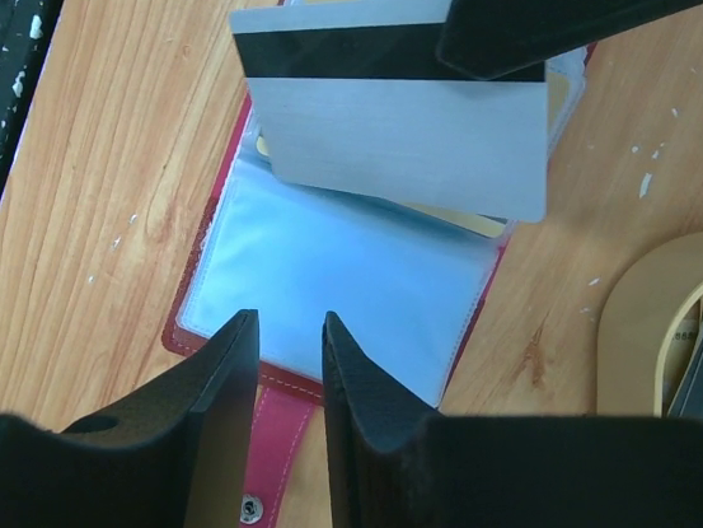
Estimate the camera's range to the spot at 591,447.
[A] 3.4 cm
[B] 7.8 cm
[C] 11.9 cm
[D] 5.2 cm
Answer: A
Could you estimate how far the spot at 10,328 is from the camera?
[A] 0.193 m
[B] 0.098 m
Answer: A
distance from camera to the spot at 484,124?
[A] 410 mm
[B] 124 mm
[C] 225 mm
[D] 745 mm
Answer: B
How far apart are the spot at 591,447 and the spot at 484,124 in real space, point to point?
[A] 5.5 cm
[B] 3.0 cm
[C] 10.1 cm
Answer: C
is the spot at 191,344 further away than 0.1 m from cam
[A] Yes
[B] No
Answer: A
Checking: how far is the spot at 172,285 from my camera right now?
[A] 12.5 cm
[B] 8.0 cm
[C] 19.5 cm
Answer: C
